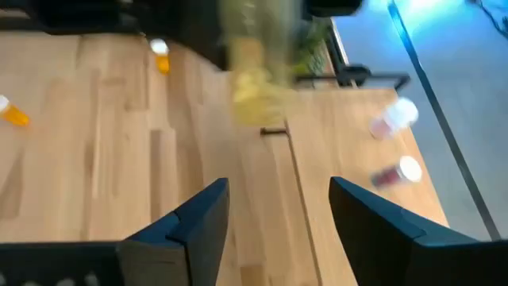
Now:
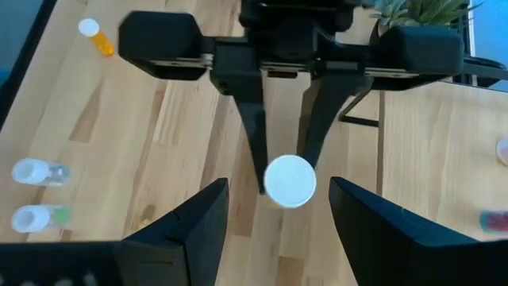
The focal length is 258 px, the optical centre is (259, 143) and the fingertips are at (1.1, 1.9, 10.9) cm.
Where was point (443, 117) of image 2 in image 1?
[328, 115]
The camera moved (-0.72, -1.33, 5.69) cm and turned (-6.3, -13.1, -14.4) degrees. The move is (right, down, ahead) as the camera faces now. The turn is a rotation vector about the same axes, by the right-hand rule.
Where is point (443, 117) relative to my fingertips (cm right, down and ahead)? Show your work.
Match in image 1: (328, 115)
Lens distortion: small
Corrected for the turn = (328, 115) rotated by (6.3, 13.1, 14.4) degrees = (407, 110)
Parallax in x = 407 - 443 = -36 px
Pixels from centre = 407 - 259 = 148 px
Depth = (focal length * move right - pixels from centre * move ahead) / parallax = (258 * (-0.72) - 148 * 5.69) / (-36) = (-185.76 - 842.12) / (-36) = -1027.88 / (-36) = 28.6 cm
Right of the camera: about 20.7 cm
Down from the camera: about -3.0 cm
From the fingertips = (right, down, depth) - fingertips = (20.7, -3.0, 28.6) - (1.1, 1.9, 10.9) = (19.6, -4.9, 17.7) cm
Between the fingers? no
